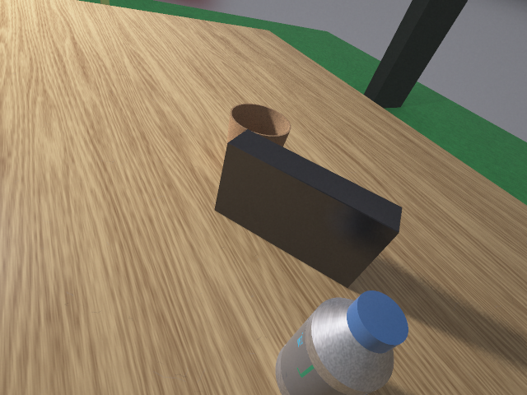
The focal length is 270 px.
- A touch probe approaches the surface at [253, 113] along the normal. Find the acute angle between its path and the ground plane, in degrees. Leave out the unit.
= 4
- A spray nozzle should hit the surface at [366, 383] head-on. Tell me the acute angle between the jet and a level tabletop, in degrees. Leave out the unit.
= 33
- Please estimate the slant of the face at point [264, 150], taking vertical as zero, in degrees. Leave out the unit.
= 90
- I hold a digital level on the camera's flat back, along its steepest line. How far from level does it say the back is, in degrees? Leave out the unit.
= 49
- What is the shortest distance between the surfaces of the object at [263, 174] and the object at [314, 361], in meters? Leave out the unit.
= 0.074
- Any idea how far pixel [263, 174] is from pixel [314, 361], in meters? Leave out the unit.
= 0.163
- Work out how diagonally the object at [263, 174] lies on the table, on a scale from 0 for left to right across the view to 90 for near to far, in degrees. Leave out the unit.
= 27
